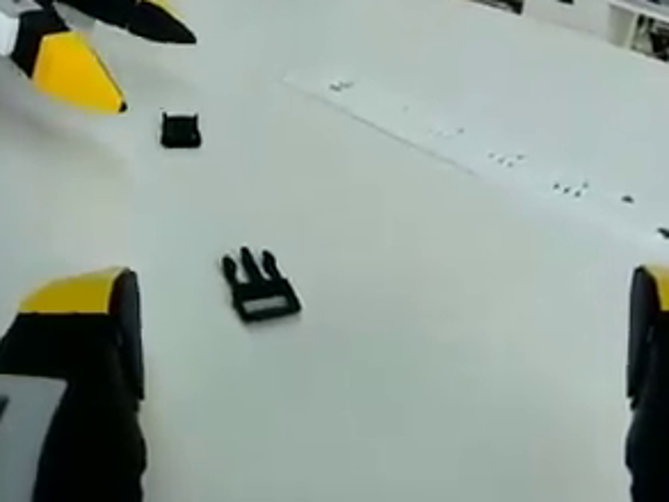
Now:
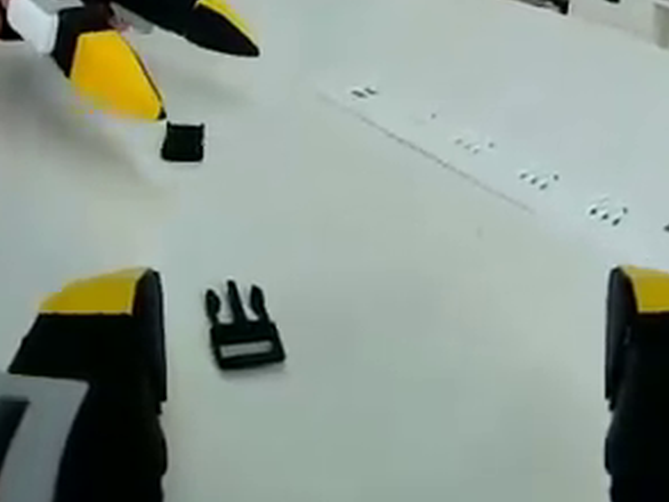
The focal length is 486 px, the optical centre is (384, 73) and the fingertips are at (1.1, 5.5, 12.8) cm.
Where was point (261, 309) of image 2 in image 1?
[273, 269]
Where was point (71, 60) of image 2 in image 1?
[34, 61]
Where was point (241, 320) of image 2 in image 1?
[256, 279]
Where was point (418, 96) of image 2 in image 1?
[389, 90]
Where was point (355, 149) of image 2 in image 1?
[335, 138]
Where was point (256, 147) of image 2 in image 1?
[244, 135]
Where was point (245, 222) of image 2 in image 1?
[233, 206]
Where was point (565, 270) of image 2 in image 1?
[544, 247]
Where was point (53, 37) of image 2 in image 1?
[14, 39]
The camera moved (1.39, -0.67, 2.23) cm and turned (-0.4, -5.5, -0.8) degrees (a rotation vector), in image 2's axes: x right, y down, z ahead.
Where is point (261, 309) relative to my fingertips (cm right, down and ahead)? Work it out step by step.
Match in image 1: (273, 269)
Lens distortion: significant, but it mostly cancels in the depth
With the camera's turn undone = (273, 269) rotated by (0.4, 5.5, 0.8) degrees = (319, 261)
Parallax in x = 319 - 261 = 58 px
Pixels from centre = 319 - 384 = -65 px
Depth = (focal length * move right - pixels from centre * move ahead) / parallax = (486 * 1.39 - (-65) * 2.23) / 58 = (675.54 - (-144.95)) / 58 = 820.49 / 58 = 14.1 cm
Right of the camera ≈ -4.0 cm
Down from the camera ≈ 7.6 cm
From the fingertips = (right, down, depth) - fingertips = (-4.0, 7.6, 14.1) - (1.1, 5.5, 12.8) = (-5.1, 2.1, 1.3) cm
Is that point where the fingertips would close? no
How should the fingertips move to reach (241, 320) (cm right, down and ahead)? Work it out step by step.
Match in image 1: (256, 279)
Lens distortion: too large to triangulate
Estimated depth ≈ 12.7 cm
Right of the camera ≈ -4.3 cm
Down from the camera ≈ 7.4 cm
From the fingertips = (right, down, depth) - fingertips = (-4.3, 7.4, 12.7) - (1.1, 5.5, 12.8) = (-5.4, 1.9, -0.1) cm
Is that point where the fingertips would close? no
